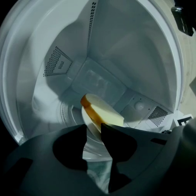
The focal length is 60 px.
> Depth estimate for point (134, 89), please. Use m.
0.265 m.
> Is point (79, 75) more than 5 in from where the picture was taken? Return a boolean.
True
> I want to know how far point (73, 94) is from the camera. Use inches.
9.1 in.
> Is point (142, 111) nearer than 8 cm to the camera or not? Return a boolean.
False
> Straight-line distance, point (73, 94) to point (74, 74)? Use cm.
8.7 cm.
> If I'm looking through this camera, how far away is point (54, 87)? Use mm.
125 mm.
